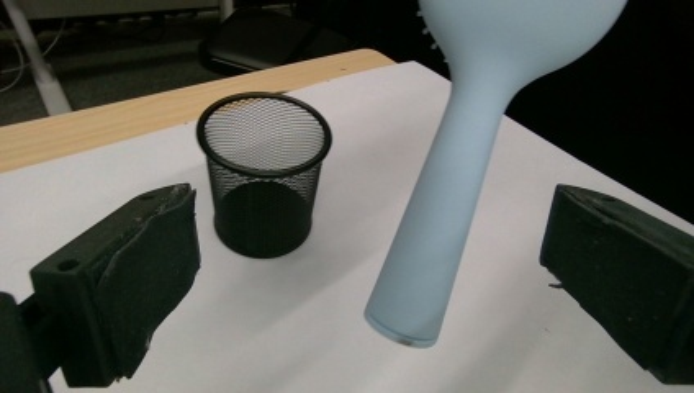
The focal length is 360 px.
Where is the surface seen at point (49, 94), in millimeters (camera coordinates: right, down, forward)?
(-1087, -376, 1290)

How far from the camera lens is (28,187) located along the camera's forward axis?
29.2 cm

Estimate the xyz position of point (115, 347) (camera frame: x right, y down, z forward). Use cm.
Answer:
(-4.0, 2.6, 6.2)

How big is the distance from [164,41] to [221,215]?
1.882m

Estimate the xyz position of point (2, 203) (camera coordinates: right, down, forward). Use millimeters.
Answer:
(-271, 5, 278)

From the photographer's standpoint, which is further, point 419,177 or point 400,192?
point 400,192

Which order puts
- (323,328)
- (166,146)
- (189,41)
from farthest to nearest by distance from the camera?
(189,41) → (166,146) → (323,328)

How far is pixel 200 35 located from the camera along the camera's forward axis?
6.150 ft

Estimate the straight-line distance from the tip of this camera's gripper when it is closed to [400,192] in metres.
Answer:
0.261

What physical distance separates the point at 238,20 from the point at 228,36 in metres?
0.123

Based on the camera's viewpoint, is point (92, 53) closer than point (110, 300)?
No

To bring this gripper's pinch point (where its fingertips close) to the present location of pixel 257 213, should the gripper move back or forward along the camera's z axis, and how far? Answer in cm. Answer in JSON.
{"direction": "forward", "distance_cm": 13.5}

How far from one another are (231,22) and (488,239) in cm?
106.6

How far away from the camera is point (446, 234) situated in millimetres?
126

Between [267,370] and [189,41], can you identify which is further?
[189,41]

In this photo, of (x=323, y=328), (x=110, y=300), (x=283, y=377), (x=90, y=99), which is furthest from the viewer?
(x=90, y=99)

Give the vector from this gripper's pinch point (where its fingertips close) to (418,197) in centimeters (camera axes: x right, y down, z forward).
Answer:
(1.6, -0.2, 2.0)

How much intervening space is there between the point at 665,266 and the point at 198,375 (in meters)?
0.238

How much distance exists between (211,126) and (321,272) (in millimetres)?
138

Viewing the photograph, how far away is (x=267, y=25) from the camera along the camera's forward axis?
1115 millimetres

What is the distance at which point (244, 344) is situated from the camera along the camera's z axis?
0.779ft

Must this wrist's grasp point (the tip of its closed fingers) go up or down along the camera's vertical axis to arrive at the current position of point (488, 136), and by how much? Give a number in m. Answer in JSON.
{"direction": "up", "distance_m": 0.023}

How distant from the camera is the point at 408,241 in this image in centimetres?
13.0

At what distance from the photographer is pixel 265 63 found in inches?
37.71

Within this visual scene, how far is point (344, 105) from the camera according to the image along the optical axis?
0.463 meters

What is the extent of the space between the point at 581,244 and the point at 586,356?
26.5 cm

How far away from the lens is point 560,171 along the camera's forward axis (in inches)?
17.83
